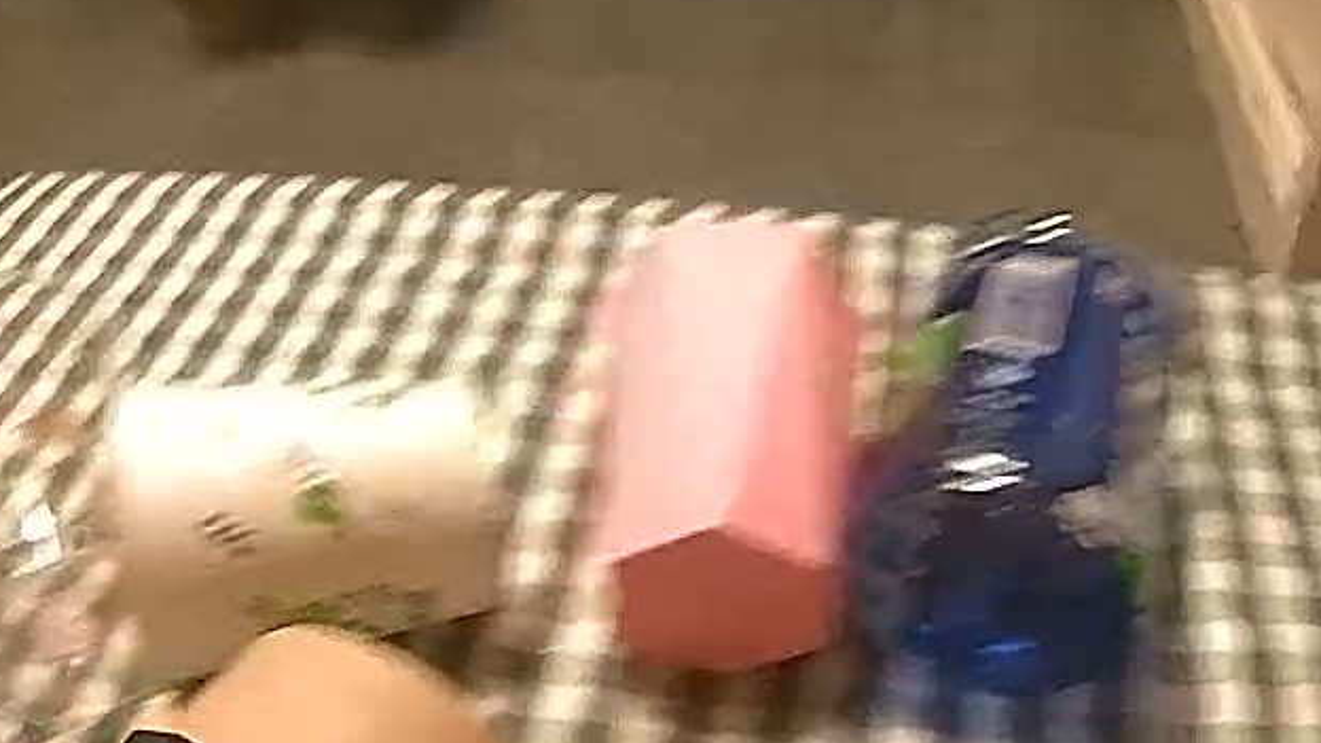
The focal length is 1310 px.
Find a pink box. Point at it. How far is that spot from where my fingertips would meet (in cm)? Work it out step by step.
Where the fingertips would meet: pixel (793, 735), depth ~ 12.9 cm
Pink box: pixel (729, 322), depth ~ 30.0 cm
Ahead = object depth - fingertip depth = 30.0 - 12.9 = 17.1 cm
Right of the fingertips ~ -1.3 cm
Down from the fingertips ~ -4.8 cm
Distance = sqrt(ahead**2 + right**2 + down**2) = sqrt(17.1**2 + (-1.3)**2 + (-4.8)**2) = 17.8 cm
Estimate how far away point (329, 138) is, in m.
1.510
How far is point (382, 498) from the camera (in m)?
0.263
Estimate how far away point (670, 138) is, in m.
1.535
